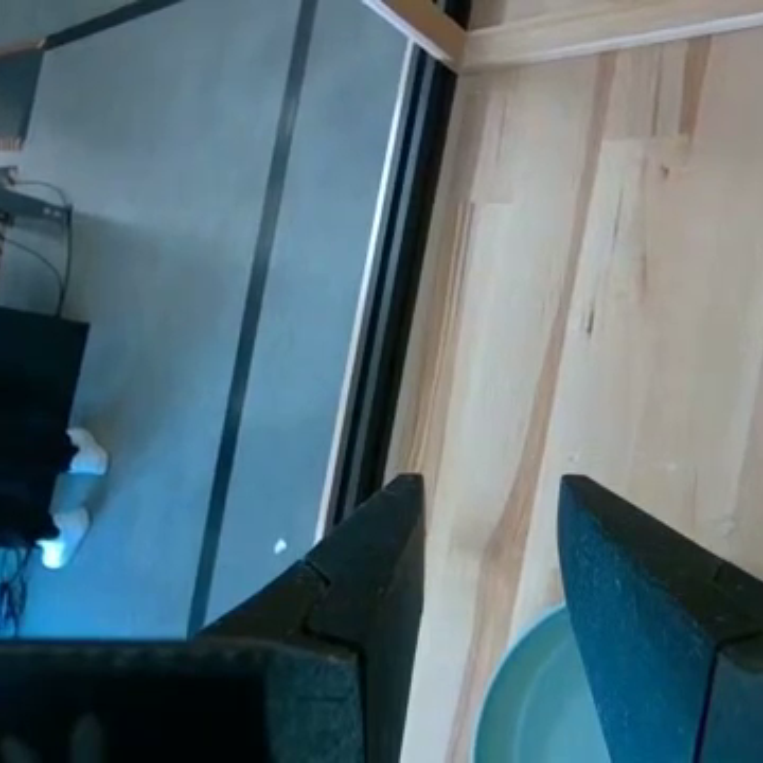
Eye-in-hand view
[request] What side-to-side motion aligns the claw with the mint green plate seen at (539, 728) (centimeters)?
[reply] right: 3.5 cm
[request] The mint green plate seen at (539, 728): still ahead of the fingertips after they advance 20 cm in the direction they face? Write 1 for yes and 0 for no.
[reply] 0
